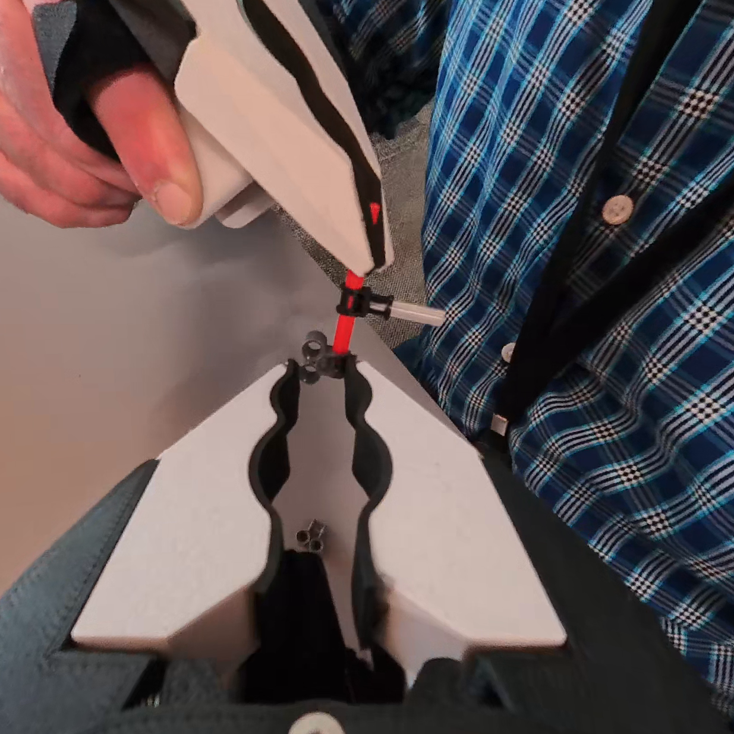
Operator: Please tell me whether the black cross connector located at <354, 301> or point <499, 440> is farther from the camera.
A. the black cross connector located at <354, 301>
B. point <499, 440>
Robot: B
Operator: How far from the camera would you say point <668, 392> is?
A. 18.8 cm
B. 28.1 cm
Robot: A
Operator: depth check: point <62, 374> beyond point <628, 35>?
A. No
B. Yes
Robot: B
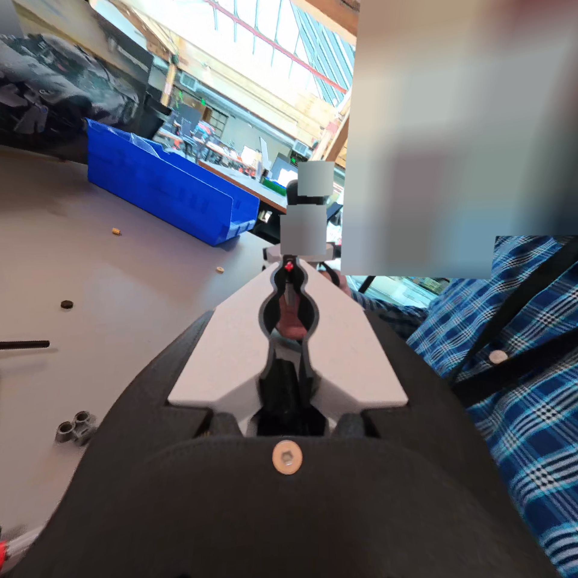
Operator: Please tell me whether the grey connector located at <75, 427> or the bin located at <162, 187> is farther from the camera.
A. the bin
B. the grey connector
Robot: A
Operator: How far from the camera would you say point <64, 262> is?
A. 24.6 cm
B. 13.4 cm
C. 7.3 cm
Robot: A
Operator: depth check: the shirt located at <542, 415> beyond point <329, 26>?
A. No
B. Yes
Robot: A
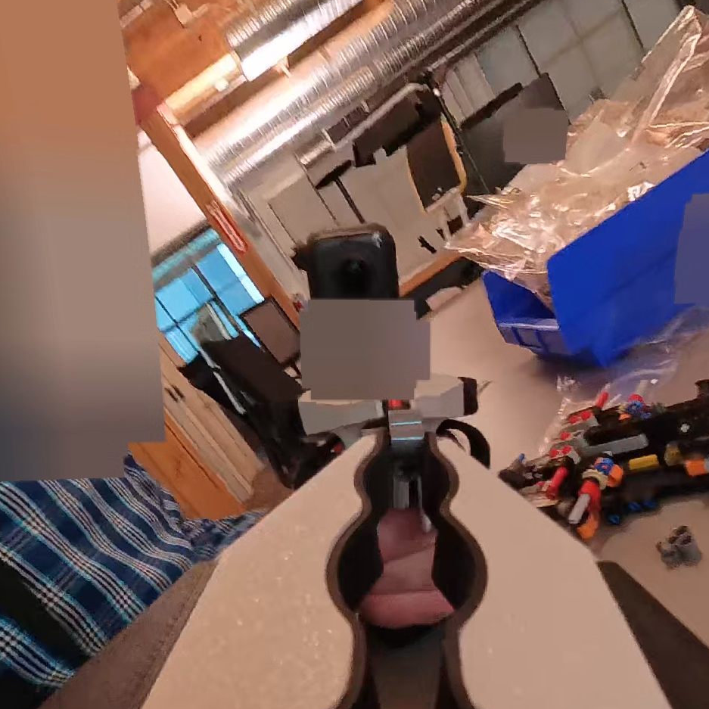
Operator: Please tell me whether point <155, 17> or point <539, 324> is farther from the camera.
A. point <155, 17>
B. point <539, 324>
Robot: A
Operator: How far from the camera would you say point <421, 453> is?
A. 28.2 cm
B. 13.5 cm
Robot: B
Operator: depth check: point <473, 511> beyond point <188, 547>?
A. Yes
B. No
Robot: B
